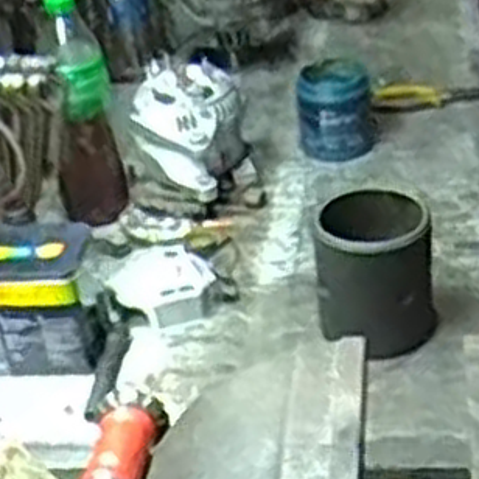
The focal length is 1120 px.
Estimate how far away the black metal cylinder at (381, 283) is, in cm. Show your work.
Endpoints: (374, 186), (374, 358)
Real size ≈ 16.6 cm
Size in pixels = 358 - 186 = 172 px
Depth = focal length · real size / size in pixels = 1120 · 16.6 / 172 = 108.1 cm
